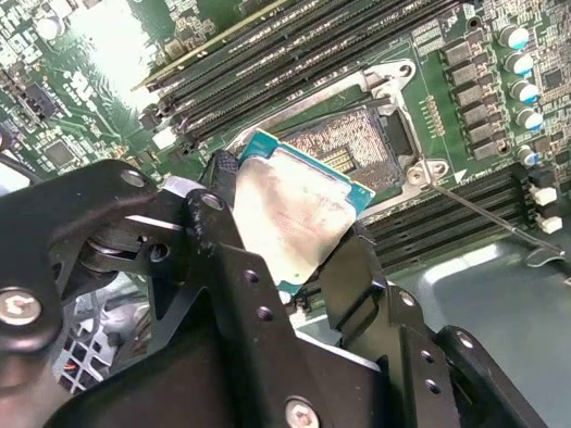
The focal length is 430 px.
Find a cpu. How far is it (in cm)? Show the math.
Pixel: (295, 218)
Opposite edges: (238, 169), (334, 246)
Apparent span = √((334 − 238)² + (246 − 169)²) = 123 px
True span ≈ 4.2 cm
Distance = focal length × true span ÷ apparent span = 430 × 4.2 ÷ 123 = 14.7 cm
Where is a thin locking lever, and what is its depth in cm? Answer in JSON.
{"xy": [513, 228], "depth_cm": 23.7}
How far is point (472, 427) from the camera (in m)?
0.10
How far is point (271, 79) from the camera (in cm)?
19.5
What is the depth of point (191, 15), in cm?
18.3
